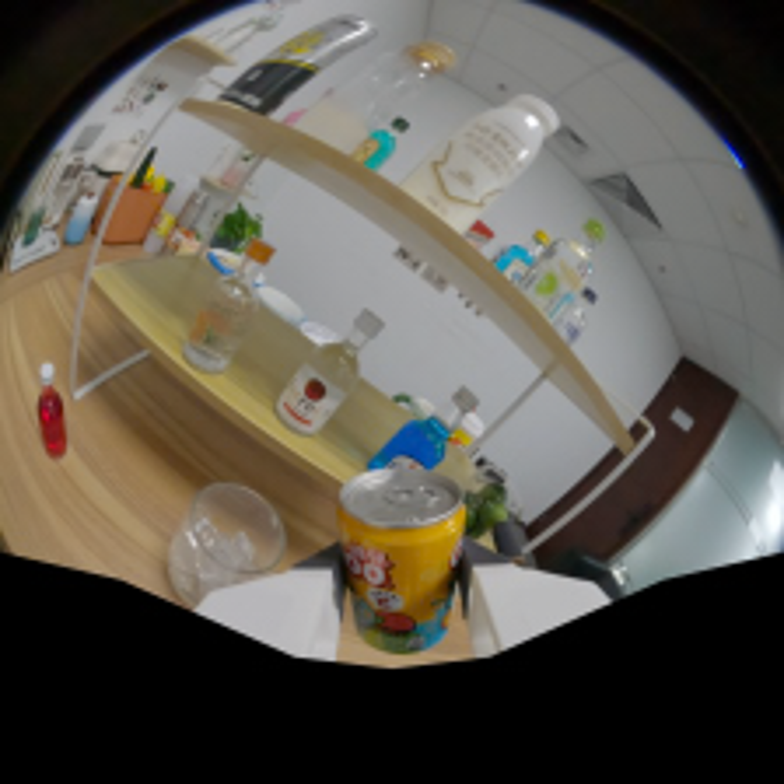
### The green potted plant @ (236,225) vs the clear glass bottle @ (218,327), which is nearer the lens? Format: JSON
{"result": "clear glass bottle"}

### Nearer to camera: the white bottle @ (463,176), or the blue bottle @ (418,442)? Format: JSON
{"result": "white bottle"}

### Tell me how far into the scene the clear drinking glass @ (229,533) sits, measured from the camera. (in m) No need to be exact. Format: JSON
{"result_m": 0.20}

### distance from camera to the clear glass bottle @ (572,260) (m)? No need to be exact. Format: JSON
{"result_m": 0.16}

